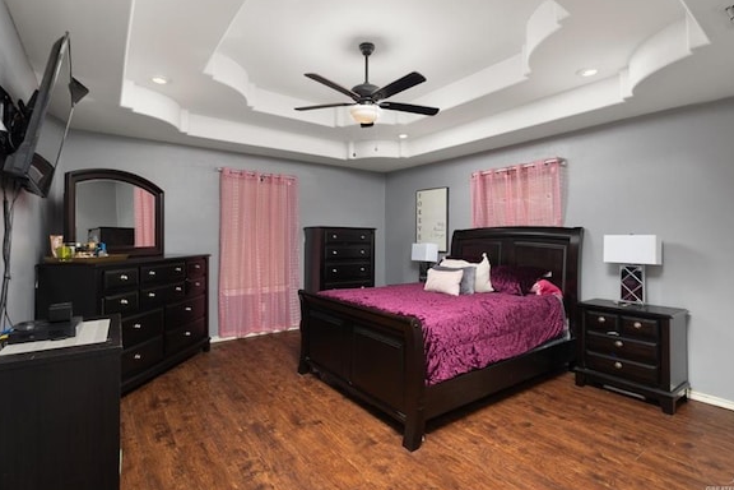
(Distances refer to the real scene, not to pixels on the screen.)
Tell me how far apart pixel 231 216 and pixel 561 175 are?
12.6 ft

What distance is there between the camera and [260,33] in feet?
9.15

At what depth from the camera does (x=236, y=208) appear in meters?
4.87

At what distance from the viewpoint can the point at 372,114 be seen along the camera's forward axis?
9.45 feet

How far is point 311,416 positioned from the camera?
2795mm

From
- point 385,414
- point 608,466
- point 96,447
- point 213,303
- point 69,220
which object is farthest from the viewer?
point 213,303

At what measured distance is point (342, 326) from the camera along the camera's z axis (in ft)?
10.2

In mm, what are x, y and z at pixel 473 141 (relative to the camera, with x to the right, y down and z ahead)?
(1183, -1158, 4211)

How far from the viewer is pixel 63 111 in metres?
3.22

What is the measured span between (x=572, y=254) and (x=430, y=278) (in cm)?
143

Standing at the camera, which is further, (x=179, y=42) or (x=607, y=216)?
(x=607, y=216)

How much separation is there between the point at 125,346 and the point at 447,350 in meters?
2.55

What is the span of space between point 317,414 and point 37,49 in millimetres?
2930

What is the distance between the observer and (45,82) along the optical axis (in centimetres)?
161

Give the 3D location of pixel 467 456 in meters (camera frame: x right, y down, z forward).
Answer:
(0.59, 1.24, 2.29)

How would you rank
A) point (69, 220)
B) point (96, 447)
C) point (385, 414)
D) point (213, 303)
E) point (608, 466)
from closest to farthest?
1. point (96, 447)
2. point (608, 466)
3. point (385, 414)
4. point (69, 220)
5. point (213, 303)

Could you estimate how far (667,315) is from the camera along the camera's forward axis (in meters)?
2.87

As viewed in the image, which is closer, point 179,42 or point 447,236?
point 179,42

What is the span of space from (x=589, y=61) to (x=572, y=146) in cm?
125

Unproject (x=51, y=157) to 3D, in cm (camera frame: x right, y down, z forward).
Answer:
(-276, -77, 336)

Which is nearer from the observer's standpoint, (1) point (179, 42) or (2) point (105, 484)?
(2) point (105, 484)

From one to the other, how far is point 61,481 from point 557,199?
4.21 meters

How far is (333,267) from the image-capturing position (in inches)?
205
